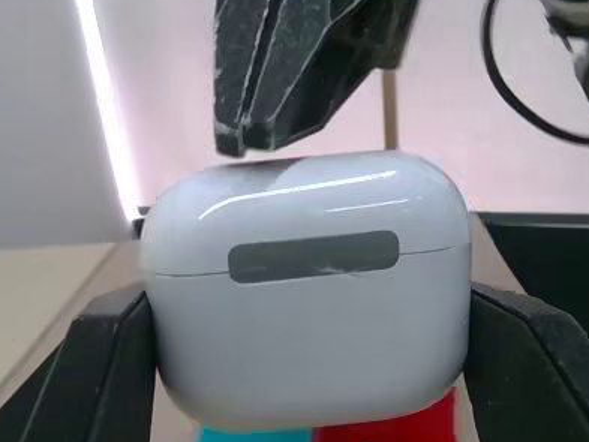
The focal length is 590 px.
| point (366, 229) depth from viewpoint | 8.7 centimeters. |
| point (582, 360) → point (272, 331) length | 4.2 centimeters. |
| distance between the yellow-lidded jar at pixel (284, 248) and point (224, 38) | Not in view. |
| white case in view | Yes. |
